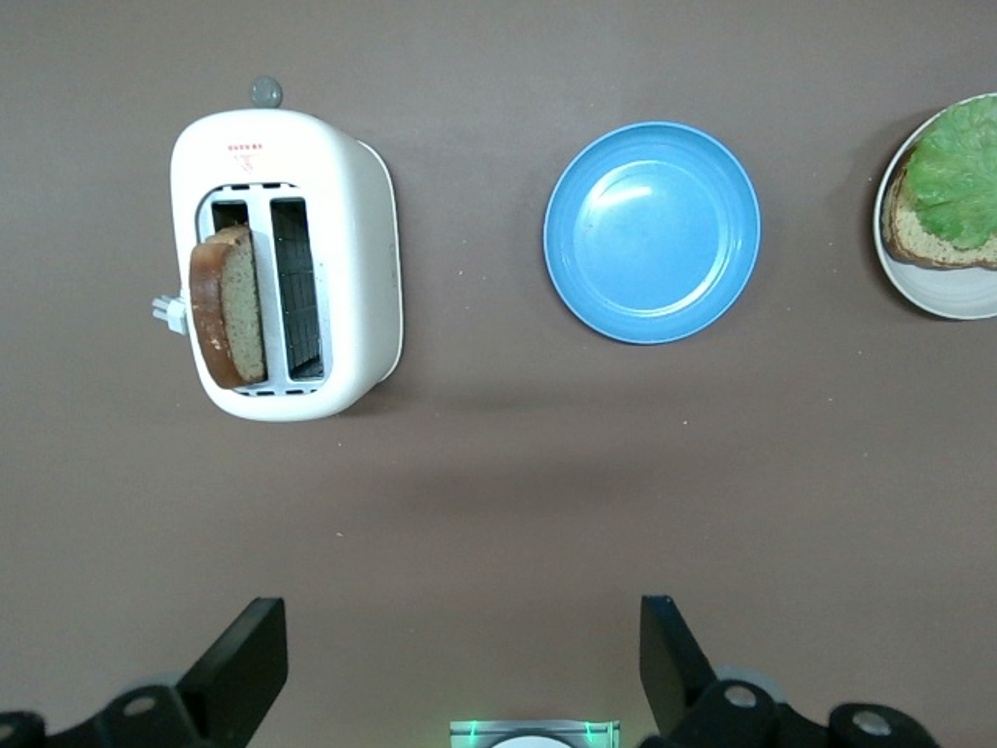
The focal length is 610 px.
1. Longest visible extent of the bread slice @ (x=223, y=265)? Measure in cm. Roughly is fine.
10cm.
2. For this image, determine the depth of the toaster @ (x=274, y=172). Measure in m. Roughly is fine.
0.41m.
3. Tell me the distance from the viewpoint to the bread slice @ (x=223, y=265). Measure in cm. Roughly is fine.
38cm.
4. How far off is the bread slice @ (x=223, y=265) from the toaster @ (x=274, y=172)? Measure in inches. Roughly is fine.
3in.
